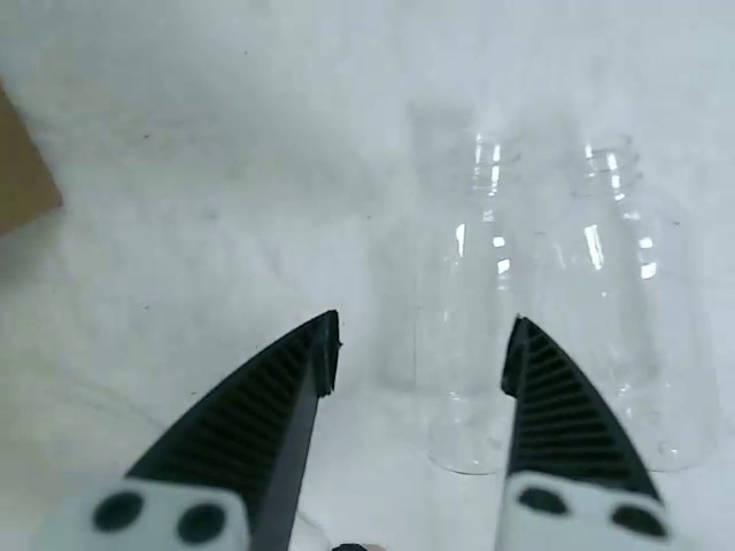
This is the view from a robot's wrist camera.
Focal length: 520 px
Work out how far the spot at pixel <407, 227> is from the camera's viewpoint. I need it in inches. 7.0
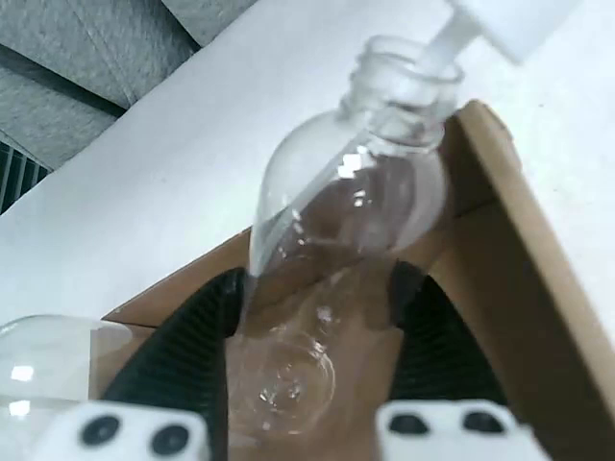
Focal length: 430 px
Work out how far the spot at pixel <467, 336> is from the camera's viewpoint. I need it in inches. 4.0
